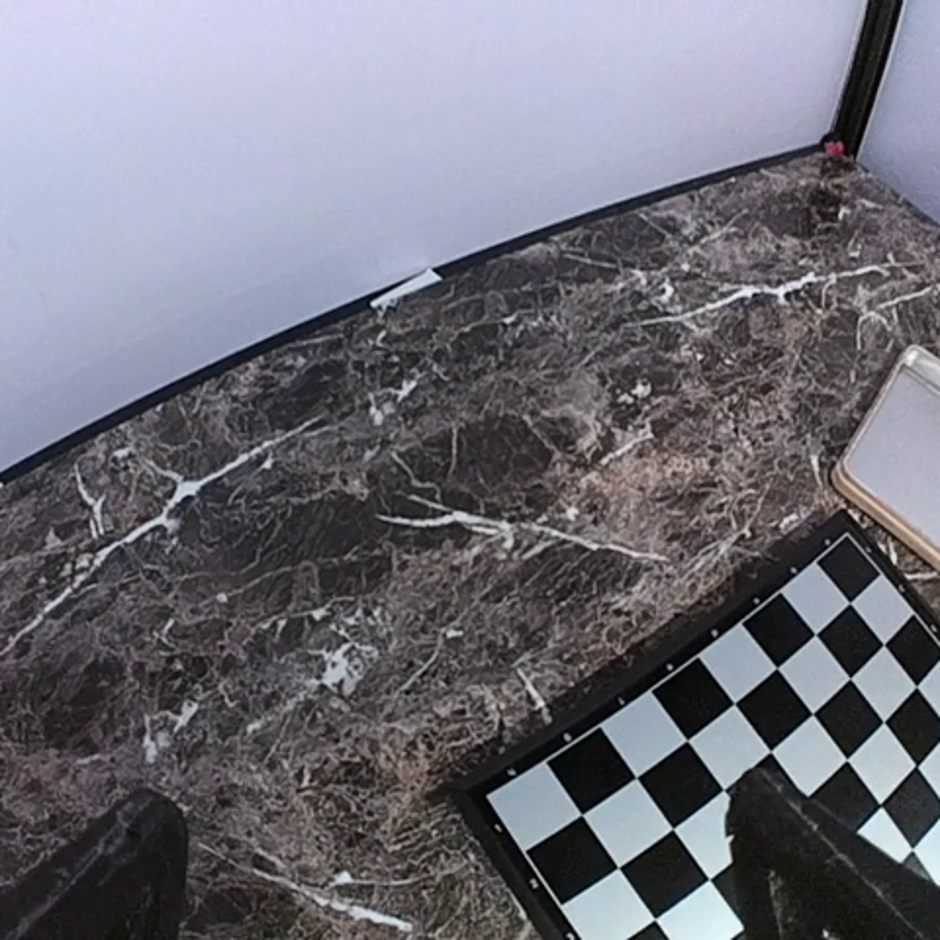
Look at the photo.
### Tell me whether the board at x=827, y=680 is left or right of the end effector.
Right

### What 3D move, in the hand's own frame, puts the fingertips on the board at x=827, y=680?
Right: 0.198 m, then down: 0.136 m, then forward: 0.171 m

